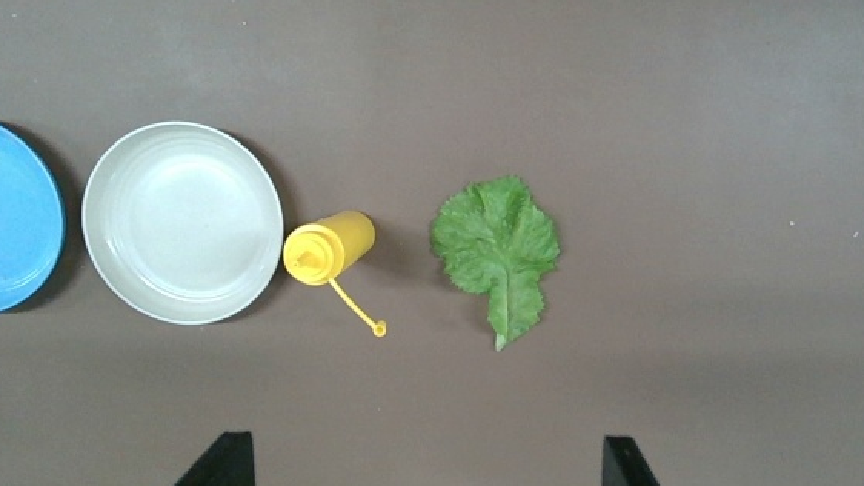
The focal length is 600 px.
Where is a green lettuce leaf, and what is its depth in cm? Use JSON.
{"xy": [494, 239], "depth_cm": 57.6}
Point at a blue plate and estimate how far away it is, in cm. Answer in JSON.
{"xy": [19, 203], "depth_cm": 58.8}
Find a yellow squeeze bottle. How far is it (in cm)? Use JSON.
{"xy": [323, 246], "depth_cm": 44.4}
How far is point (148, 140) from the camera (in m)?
0.57
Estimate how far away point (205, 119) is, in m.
0.58
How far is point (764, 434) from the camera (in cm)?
61.1
